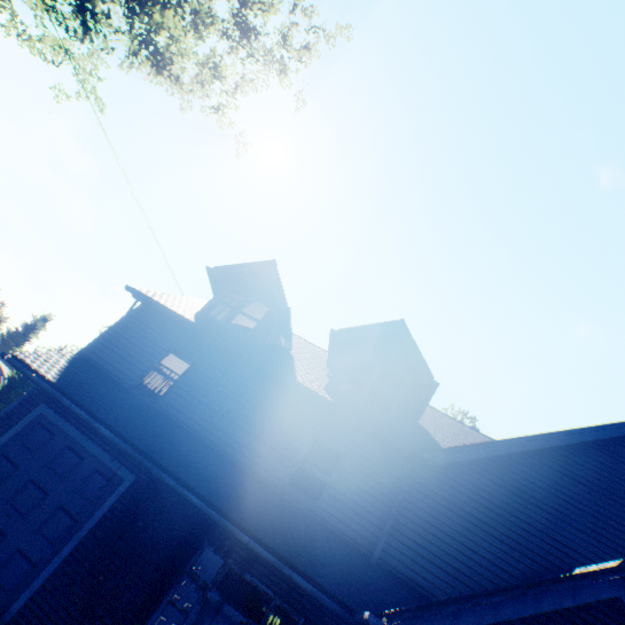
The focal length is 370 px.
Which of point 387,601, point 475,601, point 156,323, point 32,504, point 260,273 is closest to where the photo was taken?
point 475,601

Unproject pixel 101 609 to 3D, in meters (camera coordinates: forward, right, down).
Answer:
(7.57, -4.04, 5.70)

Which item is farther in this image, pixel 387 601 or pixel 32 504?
pixel 32 504

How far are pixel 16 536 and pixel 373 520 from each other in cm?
766

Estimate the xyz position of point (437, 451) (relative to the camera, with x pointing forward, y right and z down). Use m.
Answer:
(8.95, 3.06, 3.37)

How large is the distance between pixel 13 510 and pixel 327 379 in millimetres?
8199

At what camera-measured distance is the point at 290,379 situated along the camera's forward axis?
1020 centimetres

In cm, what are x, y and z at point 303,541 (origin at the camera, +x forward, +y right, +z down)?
(760, -16, 459)

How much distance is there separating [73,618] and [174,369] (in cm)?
865

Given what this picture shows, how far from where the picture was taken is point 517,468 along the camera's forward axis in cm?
919

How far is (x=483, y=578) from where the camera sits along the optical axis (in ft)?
25.6

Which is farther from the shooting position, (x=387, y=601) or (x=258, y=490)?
(x=258, y=490)

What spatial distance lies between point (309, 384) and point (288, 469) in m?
2.28

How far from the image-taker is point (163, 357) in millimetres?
11100

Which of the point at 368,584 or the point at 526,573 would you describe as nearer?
the point at 368,584

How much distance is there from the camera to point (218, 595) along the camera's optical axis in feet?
25.1

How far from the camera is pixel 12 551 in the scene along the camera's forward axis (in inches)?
323

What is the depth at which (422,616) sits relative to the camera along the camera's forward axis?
16.5 ft

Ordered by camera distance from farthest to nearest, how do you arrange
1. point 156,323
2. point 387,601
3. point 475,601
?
point 156,323 > point 387,601 > point 475,601

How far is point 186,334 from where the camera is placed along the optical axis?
1163 centimetres

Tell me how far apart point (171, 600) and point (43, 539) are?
3140mm

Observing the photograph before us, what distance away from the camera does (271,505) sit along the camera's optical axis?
27.2ft

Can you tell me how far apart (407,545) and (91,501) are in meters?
7.15
